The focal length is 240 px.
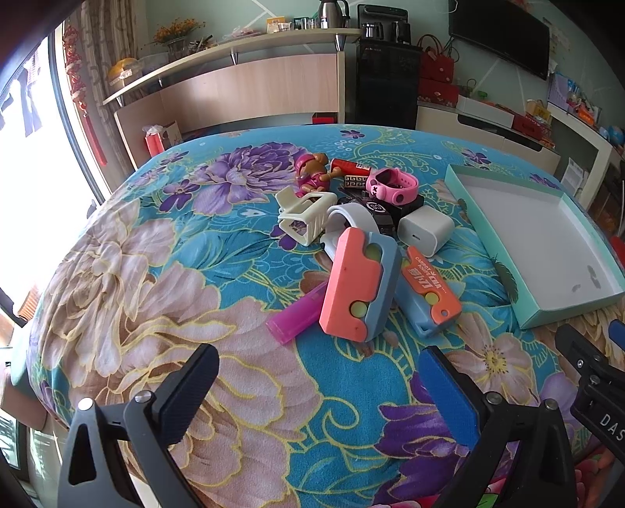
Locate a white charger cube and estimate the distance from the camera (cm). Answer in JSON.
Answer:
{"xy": [426, 231], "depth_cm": 19.0}

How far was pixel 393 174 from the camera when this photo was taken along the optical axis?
0.238m

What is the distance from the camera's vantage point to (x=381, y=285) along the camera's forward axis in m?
0.146

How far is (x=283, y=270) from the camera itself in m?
0.195

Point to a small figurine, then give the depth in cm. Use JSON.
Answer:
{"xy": [311, 170], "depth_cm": 25.9}

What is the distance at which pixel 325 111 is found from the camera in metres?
1.228

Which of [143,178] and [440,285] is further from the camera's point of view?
[143,178]

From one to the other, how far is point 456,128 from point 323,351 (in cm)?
152.6

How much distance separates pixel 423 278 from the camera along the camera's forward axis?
6.44 inches

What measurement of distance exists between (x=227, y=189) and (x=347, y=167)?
0.519 ft

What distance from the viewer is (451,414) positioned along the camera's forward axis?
6.9 cm

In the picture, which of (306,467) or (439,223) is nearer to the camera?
(306,467)

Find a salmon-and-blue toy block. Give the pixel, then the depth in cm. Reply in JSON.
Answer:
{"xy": [361, 283], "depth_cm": 14.7}

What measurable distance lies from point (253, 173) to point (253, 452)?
32.7 centimetres

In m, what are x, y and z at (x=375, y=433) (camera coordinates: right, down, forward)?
(0.035, 0.093, 0.117)

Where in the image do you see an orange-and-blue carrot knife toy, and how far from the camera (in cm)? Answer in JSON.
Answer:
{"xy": [428, 291], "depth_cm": 15.7}

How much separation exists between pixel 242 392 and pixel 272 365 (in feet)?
0.090

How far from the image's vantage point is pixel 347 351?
0.153 meters

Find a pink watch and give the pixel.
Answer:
(393, 186)

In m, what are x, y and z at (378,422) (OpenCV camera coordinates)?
(0.037, 0.087, 0.121)

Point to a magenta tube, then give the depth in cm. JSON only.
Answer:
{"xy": [299, 315], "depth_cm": 16.1}

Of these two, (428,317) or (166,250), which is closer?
(428,317)

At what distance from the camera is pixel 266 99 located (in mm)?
1159
